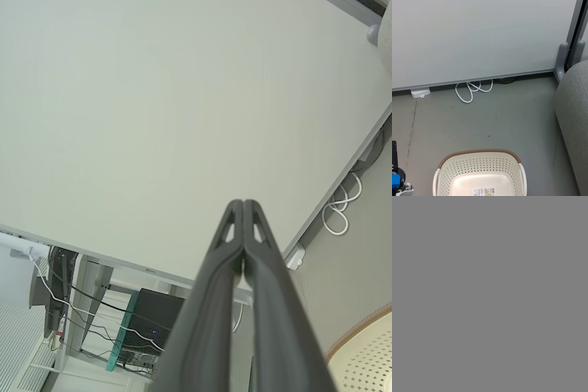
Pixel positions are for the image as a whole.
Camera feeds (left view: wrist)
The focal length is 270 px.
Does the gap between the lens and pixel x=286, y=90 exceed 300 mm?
yes
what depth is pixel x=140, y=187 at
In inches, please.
32.7
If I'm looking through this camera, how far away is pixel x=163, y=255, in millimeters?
978
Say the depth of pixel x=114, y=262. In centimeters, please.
100.6
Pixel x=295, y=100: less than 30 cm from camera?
no
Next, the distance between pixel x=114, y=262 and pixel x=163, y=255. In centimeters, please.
17.6
